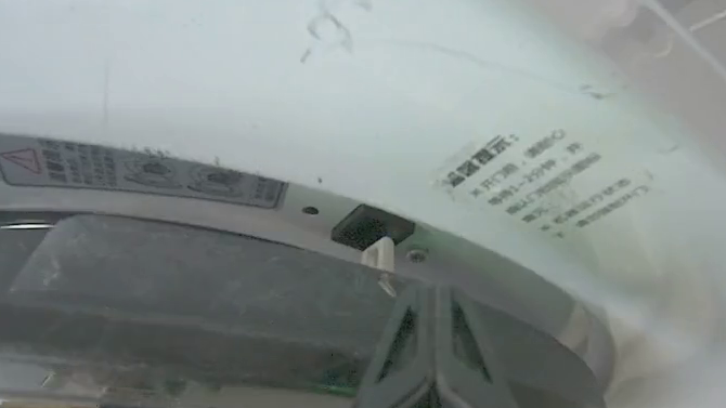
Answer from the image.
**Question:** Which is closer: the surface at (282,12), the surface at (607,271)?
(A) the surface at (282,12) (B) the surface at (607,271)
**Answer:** A

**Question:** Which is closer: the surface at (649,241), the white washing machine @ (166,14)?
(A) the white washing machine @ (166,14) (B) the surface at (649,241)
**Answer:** A

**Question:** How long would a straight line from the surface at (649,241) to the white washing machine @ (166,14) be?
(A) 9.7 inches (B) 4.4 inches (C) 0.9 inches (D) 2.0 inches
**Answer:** B

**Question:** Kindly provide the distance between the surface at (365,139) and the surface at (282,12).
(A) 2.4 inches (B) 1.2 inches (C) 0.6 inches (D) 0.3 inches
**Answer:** B

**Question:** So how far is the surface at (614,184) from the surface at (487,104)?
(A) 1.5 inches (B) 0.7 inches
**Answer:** A

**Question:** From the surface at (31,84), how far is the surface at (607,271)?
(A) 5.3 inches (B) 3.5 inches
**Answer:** A

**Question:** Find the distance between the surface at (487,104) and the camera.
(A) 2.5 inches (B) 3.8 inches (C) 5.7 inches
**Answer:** B

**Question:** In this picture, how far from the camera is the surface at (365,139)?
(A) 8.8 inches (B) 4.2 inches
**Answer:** B

